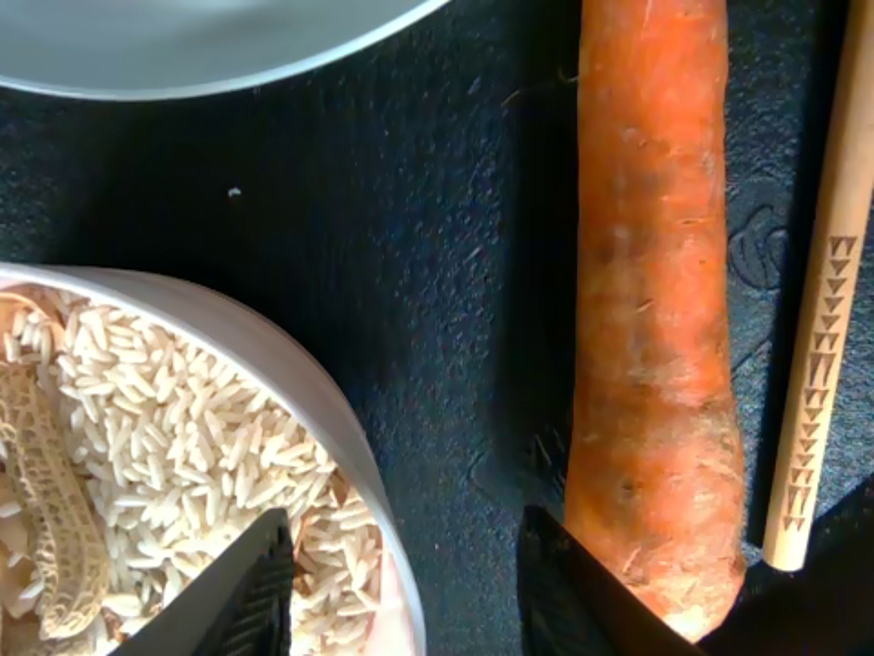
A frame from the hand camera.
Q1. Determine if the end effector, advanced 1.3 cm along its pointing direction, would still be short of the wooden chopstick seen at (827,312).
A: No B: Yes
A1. B

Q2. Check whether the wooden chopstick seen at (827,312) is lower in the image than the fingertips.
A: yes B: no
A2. B

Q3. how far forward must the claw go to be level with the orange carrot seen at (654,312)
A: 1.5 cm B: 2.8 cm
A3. A

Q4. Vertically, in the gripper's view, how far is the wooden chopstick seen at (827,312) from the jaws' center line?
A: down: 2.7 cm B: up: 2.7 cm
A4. B

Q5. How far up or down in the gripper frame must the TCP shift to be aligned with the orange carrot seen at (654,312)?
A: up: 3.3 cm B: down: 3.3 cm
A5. A

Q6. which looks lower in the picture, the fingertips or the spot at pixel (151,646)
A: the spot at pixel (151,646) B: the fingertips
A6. A

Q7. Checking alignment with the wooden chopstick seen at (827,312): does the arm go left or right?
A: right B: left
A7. A

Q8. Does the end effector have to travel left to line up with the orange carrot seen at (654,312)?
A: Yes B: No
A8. B

